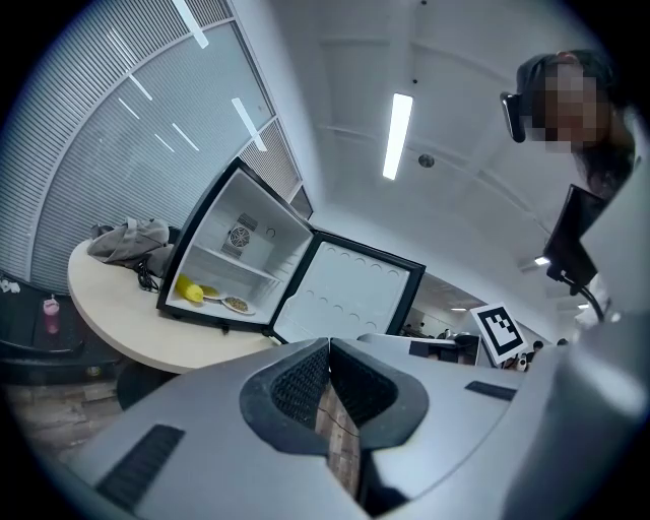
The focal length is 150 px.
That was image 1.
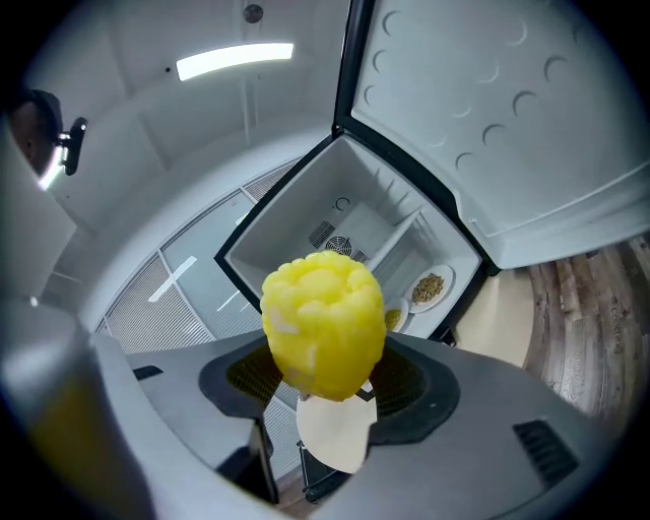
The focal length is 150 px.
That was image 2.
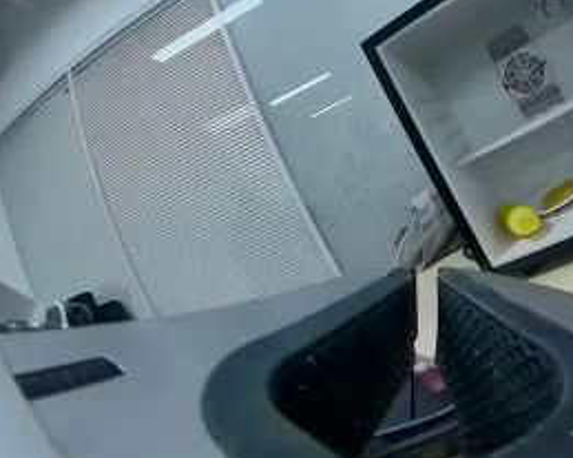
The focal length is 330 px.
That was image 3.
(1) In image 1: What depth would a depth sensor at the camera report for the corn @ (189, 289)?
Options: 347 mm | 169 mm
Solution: 347 mm
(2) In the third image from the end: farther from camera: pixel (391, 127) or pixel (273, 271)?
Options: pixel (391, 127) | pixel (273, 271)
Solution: pixel (391, 127)
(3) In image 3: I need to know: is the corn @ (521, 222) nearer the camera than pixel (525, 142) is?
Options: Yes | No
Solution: Yes
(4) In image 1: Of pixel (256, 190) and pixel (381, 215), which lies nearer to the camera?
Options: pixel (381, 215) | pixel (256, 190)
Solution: pixel (256, 190)
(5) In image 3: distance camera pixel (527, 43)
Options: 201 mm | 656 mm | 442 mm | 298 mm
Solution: 442 mm
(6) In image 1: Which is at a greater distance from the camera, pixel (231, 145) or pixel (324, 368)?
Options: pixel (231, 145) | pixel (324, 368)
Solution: pixel (231, 145)
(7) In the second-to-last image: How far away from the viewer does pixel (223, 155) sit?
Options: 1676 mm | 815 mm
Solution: 1676 mm
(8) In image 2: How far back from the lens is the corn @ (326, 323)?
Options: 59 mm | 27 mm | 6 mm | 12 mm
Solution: 59 mm
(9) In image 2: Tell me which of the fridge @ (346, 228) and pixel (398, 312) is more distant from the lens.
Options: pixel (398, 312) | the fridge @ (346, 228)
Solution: the fridge @ (346, 228)
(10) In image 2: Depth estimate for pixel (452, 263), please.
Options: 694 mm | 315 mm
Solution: 315 mm
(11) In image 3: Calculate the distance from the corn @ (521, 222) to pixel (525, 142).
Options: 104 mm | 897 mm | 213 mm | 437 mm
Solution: 213 mm
